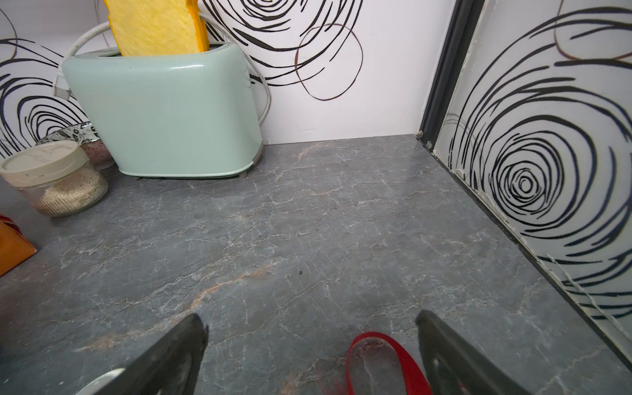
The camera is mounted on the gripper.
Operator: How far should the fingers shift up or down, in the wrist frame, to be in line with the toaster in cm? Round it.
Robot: 6 centimetres up relative to the gripper axis.
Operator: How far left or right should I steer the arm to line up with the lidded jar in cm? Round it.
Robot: Roughly 33 centimetres left for the lidded jar.
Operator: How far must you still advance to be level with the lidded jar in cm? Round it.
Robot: The lidded jar: 19 centimetres.
